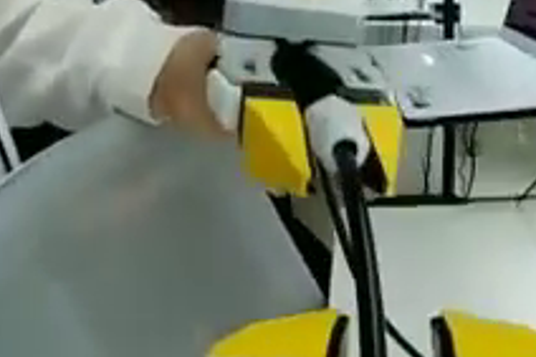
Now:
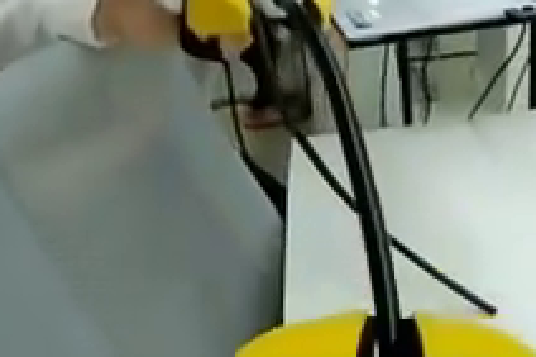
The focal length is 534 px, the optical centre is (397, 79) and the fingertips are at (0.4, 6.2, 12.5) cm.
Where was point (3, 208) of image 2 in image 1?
[52, 295]
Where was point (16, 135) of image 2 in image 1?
[65, 217]
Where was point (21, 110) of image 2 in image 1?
[72, 193]
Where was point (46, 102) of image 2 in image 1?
[98, 185]
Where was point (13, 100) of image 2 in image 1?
[65, 182]
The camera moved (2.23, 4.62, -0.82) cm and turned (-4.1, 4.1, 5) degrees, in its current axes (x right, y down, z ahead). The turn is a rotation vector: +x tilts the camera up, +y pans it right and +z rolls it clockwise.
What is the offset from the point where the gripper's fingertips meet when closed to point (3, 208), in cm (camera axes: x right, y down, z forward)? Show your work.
Same point in image 1: (52, 295)
Lens distortion: too large to triangulate
Estimated depth ~ 21.2 cm
Right of the camera ~ -20.1 cm
Down from the camera ~ 6.6 cm
Offset = (right, down, depth) - fingertips = (-20.1, 6.6, 21.2) - (0.4, 6.2, 12.5) = (-20.5, 0.4, 8.7) cm
Between the fingers? no
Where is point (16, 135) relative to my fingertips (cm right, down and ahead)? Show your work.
Same point in image 1: (65, 217)
Lens distortion: too large to triangulate
Estimated depth ~ 24.1 cm
Right of the camera ~ -21.2 cm
Down from the camera ~ 3.1 cm
Offset = (right, down, depth) - fingertips = (-21.2, 3.1, 24.1) - (0.4, 6.2, 12.5) = (-21.6, -3.1, 11.6) cm
Between the fingers? no
